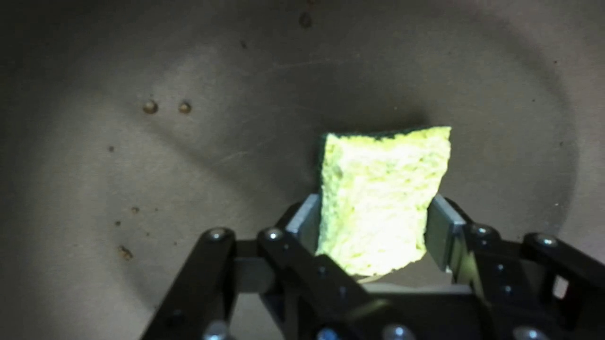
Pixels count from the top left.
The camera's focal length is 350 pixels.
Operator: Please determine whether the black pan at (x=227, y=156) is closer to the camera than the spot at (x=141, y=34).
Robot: No.
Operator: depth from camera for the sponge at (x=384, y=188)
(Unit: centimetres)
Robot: Around 13.9 centimetres.
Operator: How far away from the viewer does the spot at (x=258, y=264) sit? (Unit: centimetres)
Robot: I'd estimate 11.3 centimetres.
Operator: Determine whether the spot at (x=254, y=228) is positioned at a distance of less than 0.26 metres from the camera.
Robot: Yes.
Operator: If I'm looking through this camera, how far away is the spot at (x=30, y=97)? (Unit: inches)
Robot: The spot at (x=30, y=97) sits about 5.1 inches away.
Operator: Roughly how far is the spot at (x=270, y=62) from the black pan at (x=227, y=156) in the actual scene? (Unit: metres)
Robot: Looks like 0.044 metres.
